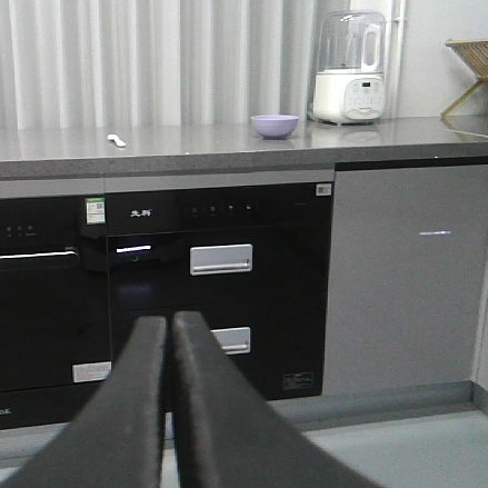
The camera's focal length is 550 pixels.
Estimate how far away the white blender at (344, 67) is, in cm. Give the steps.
True span: about 20.7 cm
Opposite edges: (318, 67), (381, 67)
Span in the image = 381 - 318 = 63 px
Depth = focal length * true span / span in the image = 550 * 20.7 / 63 = 180.7 cm
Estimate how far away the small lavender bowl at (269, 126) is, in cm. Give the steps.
True span: about 11.0 cm
Opposite edges: (254, 126), (295, 126)
Span in the image = 295 - 254 = 41 px
Depth = focal length * true span / span in the image = 550 * 11.0 / 41 = 147.6 cm
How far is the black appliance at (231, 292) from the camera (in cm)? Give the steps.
True span: about 57.8 cm
Opposite edges: (110, 298), (326, 289)
Span in the image = sqrt((326 - 110)^2 + (298 - 289)^2) = 216 px
Depth = focal length * true span / span in the image = 550 * 57.8 / 216 = 147.2 cm
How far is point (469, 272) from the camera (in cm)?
154.4
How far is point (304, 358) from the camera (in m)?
1.535
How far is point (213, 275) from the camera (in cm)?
142.2
